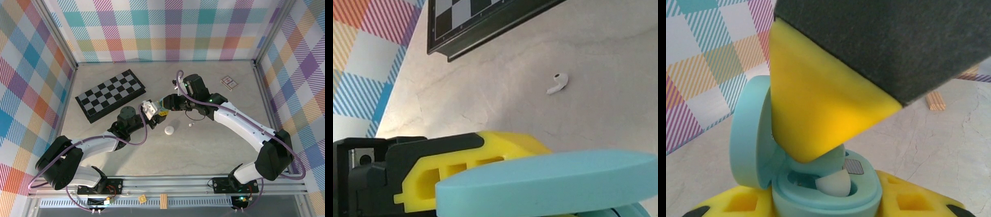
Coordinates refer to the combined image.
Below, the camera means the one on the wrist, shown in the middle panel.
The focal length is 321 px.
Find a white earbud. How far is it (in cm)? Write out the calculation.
Position in the image: (558, 80)
Edges: (547, 93), (566, 74)
Apparent size = √((566 - 547)² + (93 - 74)²) = 27 px
Actual size ≈ 3.2 cm
Depth = focal length · actual size / apparent size = 321 · 3.2 / 27 = 38.0 cm
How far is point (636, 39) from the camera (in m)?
0.319
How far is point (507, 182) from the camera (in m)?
0.070
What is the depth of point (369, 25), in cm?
62.0
